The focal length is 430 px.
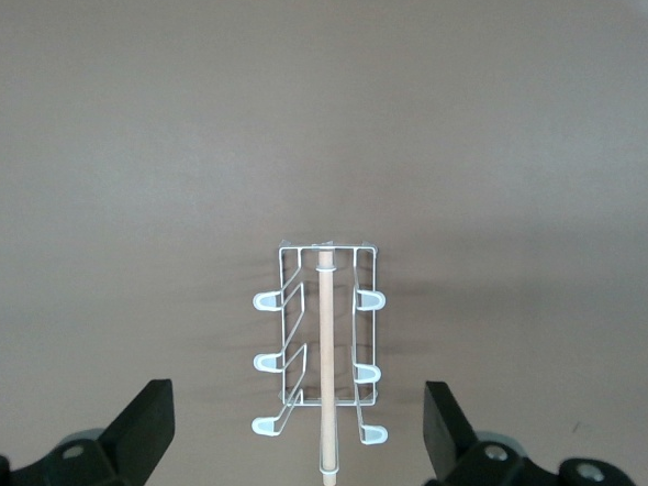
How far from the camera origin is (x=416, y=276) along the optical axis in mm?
593

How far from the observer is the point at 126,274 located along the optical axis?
60.3 centimetres

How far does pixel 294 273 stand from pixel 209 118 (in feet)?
0.795

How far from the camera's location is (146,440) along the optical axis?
12.8 centimetres

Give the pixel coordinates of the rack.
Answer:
[322,352]

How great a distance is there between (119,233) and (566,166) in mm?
624

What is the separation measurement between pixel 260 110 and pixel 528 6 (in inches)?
14.92

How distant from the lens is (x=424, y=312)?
598 mm

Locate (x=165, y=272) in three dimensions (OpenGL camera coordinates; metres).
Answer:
(-0.225, -0.041, -0.602)

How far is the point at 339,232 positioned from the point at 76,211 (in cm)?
37.2

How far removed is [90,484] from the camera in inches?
3.60

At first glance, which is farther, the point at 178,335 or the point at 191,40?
the point at 178,335

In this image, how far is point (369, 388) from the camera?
608 mm

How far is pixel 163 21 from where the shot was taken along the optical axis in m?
0.570

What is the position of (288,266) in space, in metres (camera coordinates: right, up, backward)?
(-0.050, -0.033, -0.596)

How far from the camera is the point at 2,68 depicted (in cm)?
58.0
